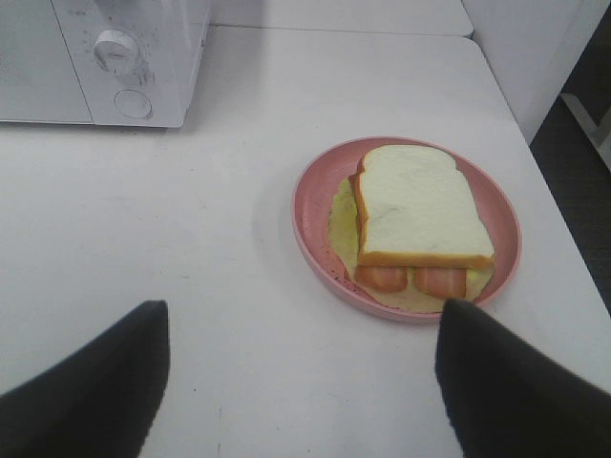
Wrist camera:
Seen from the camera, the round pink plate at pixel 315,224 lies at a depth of 44.8 cm.
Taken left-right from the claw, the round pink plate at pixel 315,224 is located 1.6 cm right.
